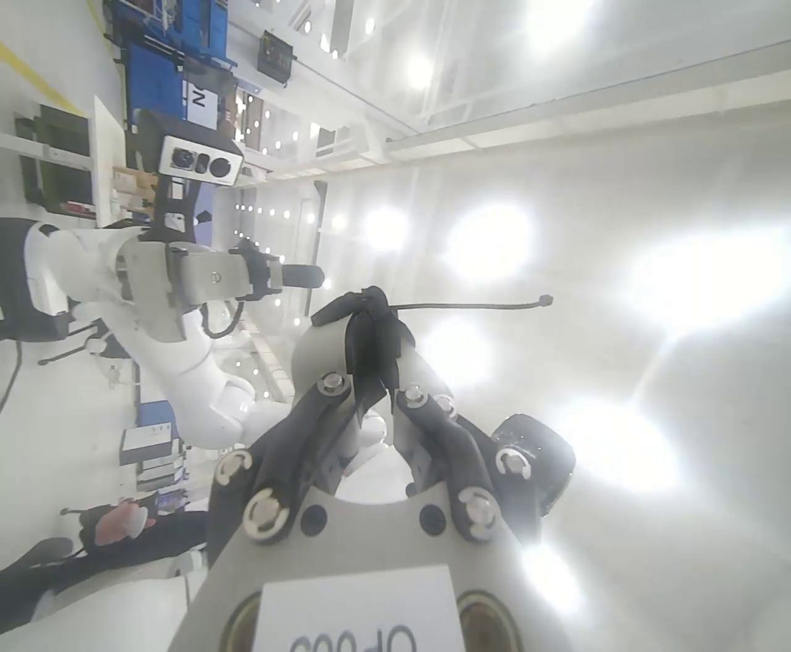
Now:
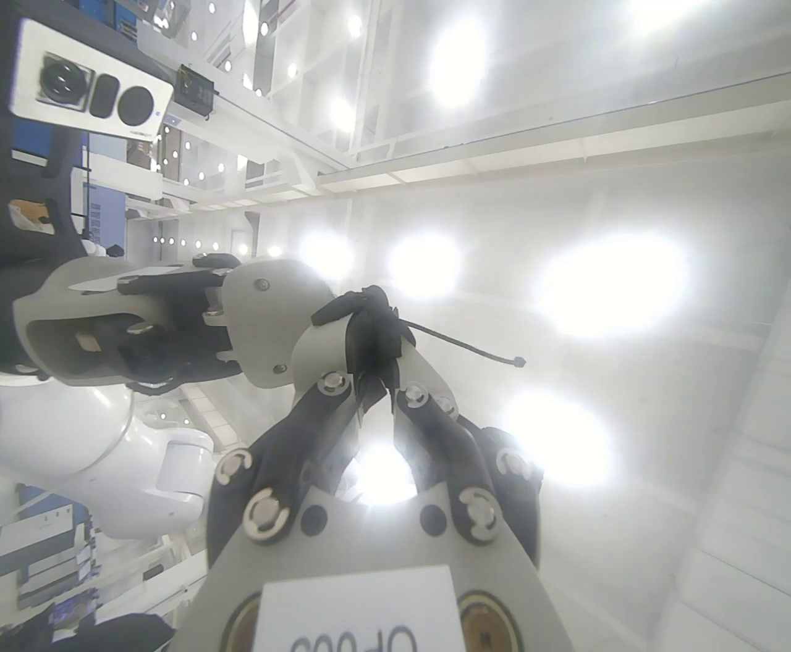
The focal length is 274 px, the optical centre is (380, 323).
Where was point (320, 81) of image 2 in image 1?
[398, 35]
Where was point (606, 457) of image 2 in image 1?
[681, 477]
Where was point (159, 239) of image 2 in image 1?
[240, 207]
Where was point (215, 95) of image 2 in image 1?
[293, 60]
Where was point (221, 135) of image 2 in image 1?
[297, 103]
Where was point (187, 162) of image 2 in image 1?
[266, 130]
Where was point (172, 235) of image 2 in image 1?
[251, 203]
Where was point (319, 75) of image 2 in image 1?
[397, 29]
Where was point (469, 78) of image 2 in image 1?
[575, 14]
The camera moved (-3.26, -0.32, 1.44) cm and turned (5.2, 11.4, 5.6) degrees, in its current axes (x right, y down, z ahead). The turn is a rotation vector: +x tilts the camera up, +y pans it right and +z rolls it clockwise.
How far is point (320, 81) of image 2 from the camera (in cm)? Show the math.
In image 1: (398, 35)
Lens distortion: small
Corrected for the turn = (398, 35) rotated by (-5.2, -11.4, -5.6) degrees = (319, 81)
Disparity in x = 319 - 320 = -1 px, too small to triangulate
Depth by eye: about 503.3 cm
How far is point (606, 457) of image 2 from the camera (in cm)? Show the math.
In image 1: (681, 477)
Lens distortion: small
Corrected for the turn = (681, 477) rotated by (-5.2, -11.4, -5.6) degrees = (603, 456)
Disparity in x = 603 - 606 = -3 px, too small to triangulate
Depth by eye: about 390.0 cm
